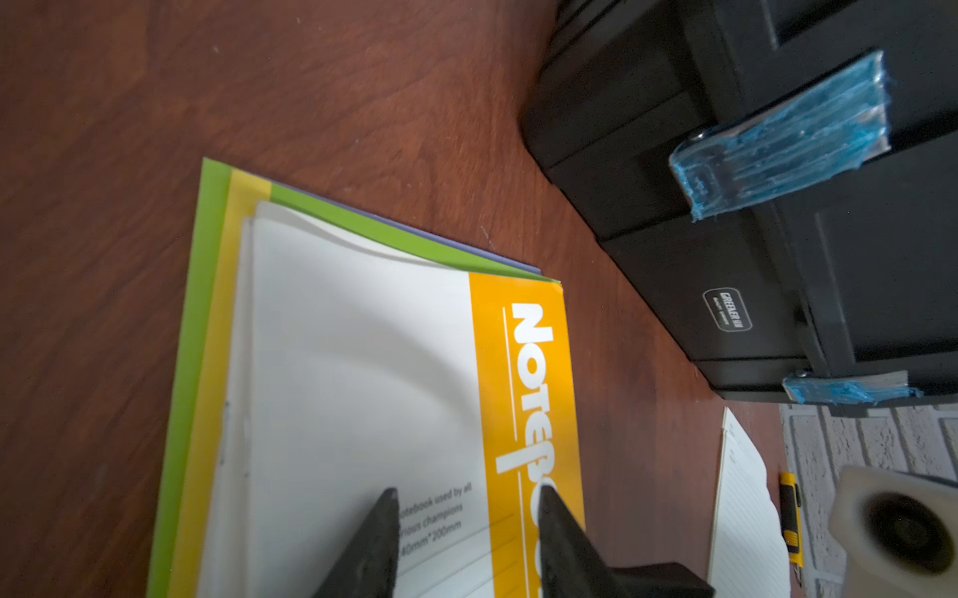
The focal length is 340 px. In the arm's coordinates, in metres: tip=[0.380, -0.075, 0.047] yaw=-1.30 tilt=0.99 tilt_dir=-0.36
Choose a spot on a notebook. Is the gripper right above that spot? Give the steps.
Notebook: at (750, 553)
Going straight down, the gripper lands at: (427, 486)
Offset right in the image ≈ 0.425 m
Offset up in the image ≈ -0.120 m
Image right, in the arm's axes = (cos(yaw), sin(yaw)) = (cos(-1.30), sin(-1.30)) = (0.267, -0.964)
Image up, in the arm's axes = (-sin(yaw), cos(yaw)) = (0.964, 0.267)
Move = offset right · image right + offset up · image up = 0.425 · (0.267, -0.964) + (-0.120) · (0.964, 0.267) = (-0.002, -0.442) m
Target = tip + move = (0.380, -0.075) + (-0.002, -0.442) = (0.378, -0.517) m
Length of the move = √((-0.002)² + (-0.442)²) = 0.442 m
Lined up (within 0.02 m)? 0.442 ≥ 0.02, so no
